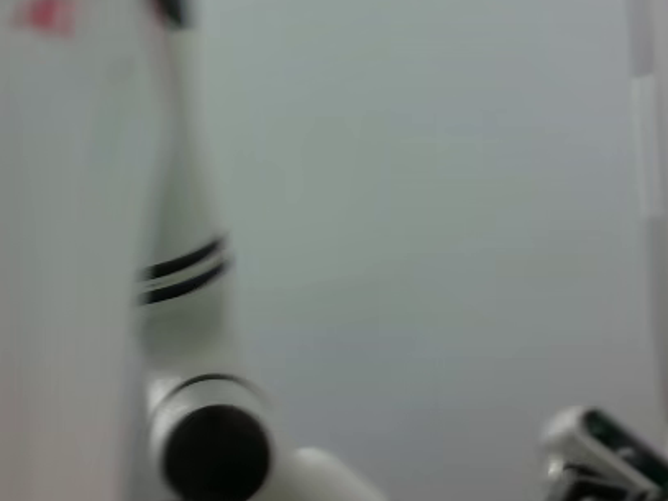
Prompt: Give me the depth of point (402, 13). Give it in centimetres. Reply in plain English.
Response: Looking through the camera, point (402, 13) is about 79.6 cm away.

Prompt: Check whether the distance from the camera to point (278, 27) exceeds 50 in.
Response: no

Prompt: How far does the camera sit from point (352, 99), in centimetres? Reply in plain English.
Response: The depth of point (352, 99) is 80.7 cm.

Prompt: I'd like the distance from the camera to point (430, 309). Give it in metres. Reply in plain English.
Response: In this image, the depth of point (430, 309) is roughly 0.805 m.

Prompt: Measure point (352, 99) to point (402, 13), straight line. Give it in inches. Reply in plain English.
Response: distance from point (352, 99) to point (402, 13) is roughly 3.1 in

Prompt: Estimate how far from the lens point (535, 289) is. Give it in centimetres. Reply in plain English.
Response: The range from the camera to point (535, 289) is 78.7 cm.

